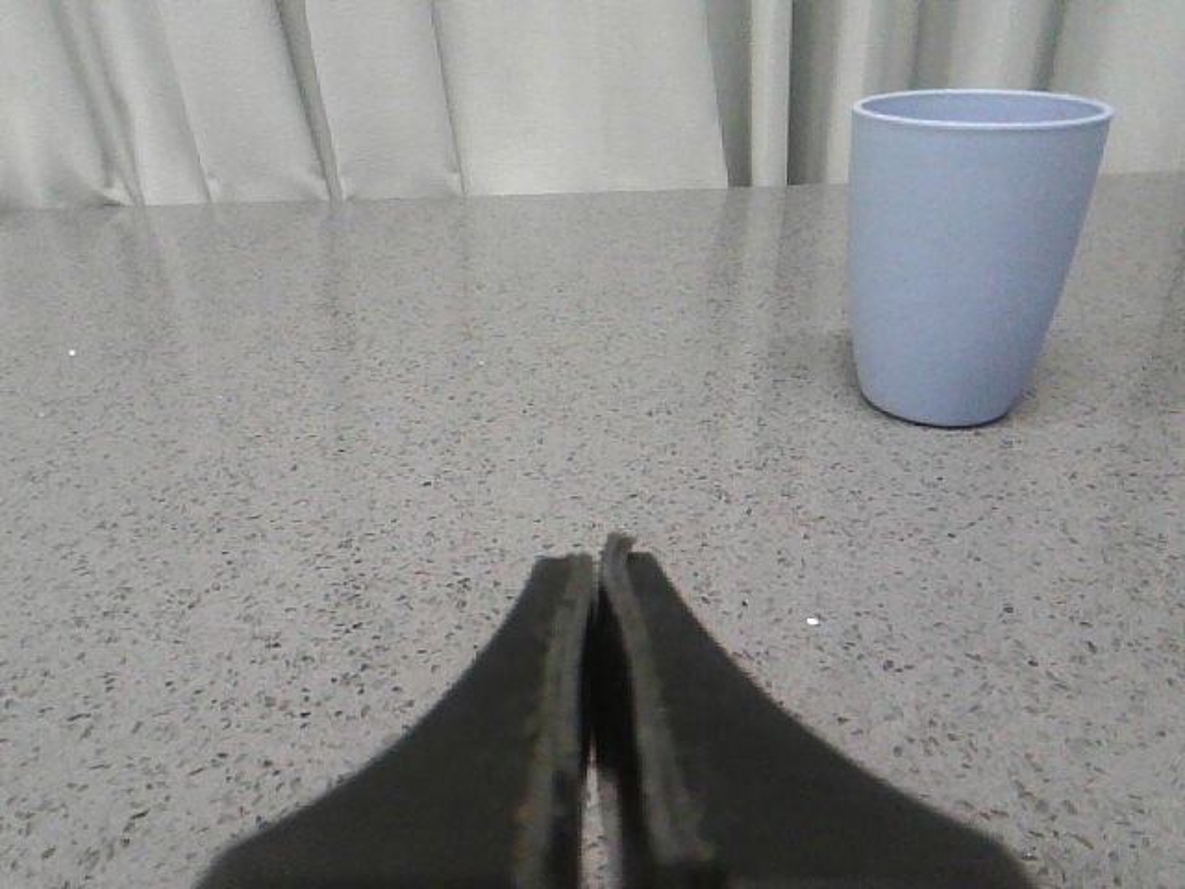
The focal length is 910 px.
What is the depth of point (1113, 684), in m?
0.21
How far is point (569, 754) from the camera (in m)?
0.08
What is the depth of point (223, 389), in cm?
36.8
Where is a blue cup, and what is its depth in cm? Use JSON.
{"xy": [972, 256], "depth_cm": 28.2}
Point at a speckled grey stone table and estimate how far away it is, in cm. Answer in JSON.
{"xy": [371, 426], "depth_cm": 33.4}
